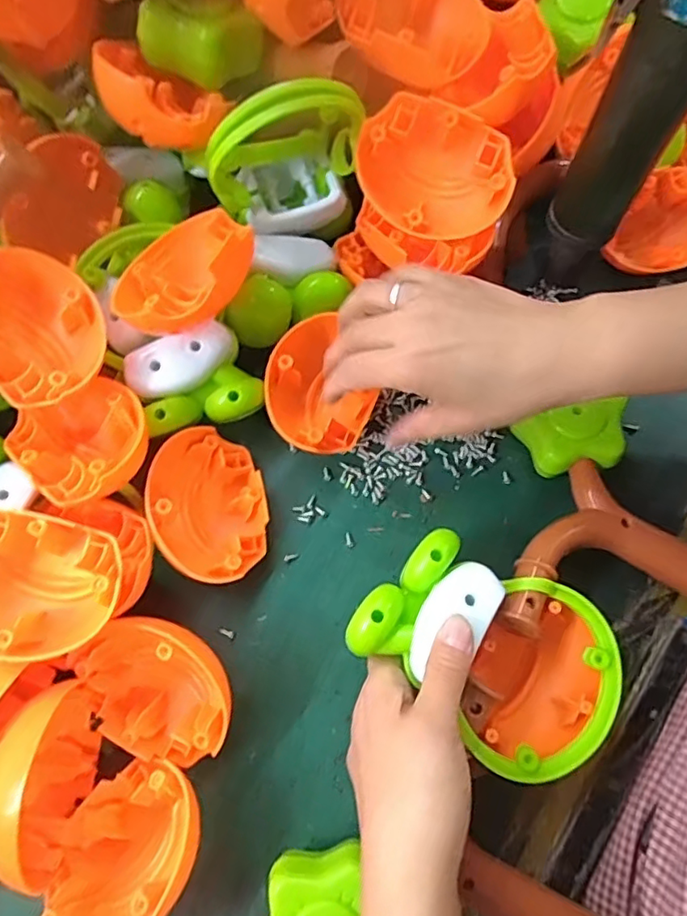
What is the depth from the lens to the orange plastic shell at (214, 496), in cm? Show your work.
Opposite edges: (208, 426), (208, 584)
Physical span across the line of sight ≈ 9.5 cm
Apparent span = 584 - 426 = 158 px
Focal length ≈ 570 px
Depth = focal length × physical span / apparent span = 570 × 9.5 / 158 = 34.3 cm
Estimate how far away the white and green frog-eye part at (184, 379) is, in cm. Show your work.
Opposite edges: (146, 418), (262, 381)
Physical span across the line of sight ≈ 7.3 cm
Apparent span = √((262 - 146)² + (418 - 381)²) = 122 px
Depth = focal length × physical span / apparent span = 570 × 7.3 / 122 = 34.1 cm
